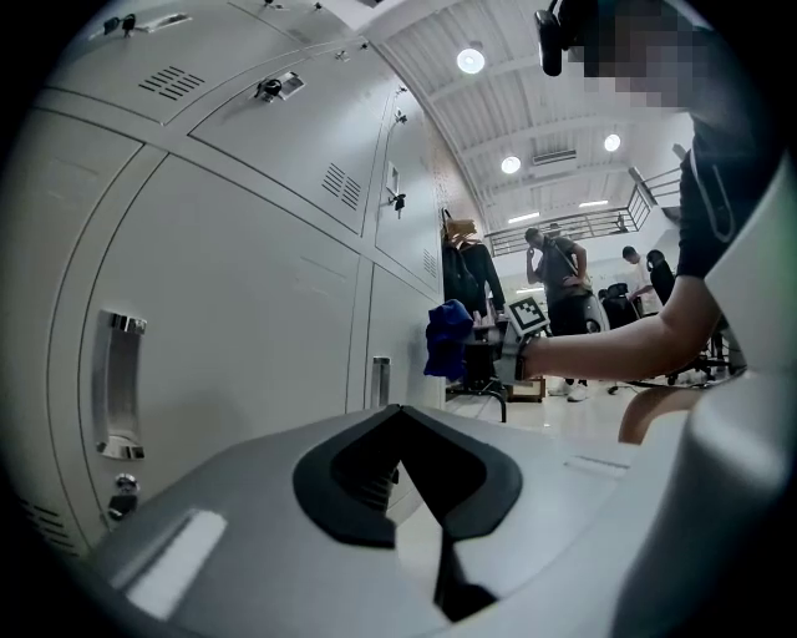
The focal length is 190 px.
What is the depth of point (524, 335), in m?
0.282
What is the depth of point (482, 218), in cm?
462.0
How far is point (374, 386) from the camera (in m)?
0.261
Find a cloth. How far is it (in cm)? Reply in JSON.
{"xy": [450, 327], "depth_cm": 32.9}
